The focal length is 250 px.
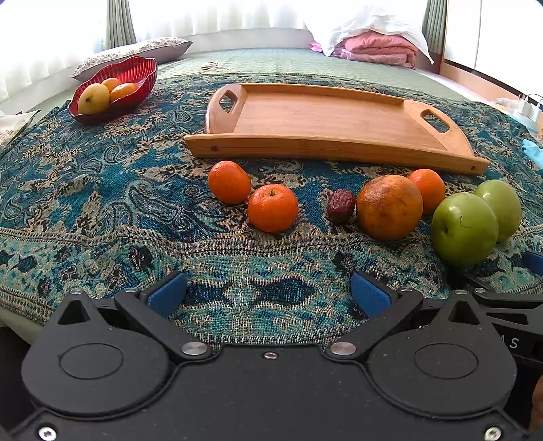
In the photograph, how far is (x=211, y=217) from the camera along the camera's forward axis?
18.8 centimetres

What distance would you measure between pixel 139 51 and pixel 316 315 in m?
1.425

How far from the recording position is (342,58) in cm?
117.2

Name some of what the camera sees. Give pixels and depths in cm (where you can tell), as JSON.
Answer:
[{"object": "yellow mango", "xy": [93, 98], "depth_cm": 35.0}, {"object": "floral grey pillow", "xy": [136, 51], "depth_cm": 98.0}, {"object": "green quilted bed cover", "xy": [288, 59]}]

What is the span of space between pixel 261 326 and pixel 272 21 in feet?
5.780

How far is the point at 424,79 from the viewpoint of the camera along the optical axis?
0.900 meters

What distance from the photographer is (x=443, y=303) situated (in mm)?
78

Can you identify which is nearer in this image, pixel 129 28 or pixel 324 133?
pixel 324 133

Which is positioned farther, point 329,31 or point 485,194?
point 329,31

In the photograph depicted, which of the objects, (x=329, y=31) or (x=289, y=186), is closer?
(x=289, y=186)

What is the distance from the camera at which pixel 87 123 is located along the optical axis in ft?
1.238

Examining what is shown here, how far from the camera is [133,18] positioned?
115.5 centimetres

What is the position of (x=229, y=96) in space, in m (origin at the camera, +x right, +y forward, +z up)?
(-0.064, 0.370, 0.186)

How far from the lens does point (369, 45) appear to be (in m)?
1.075

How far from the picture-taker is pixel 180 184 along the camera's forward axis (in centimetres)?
21.8

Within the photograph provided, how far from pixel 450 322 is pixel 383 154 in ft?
0.716

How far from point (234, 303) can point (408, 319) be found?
3.66 inches

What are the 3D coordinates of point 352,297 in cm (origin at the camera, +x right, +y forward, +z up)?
(4.9, 14.0, -5.0)
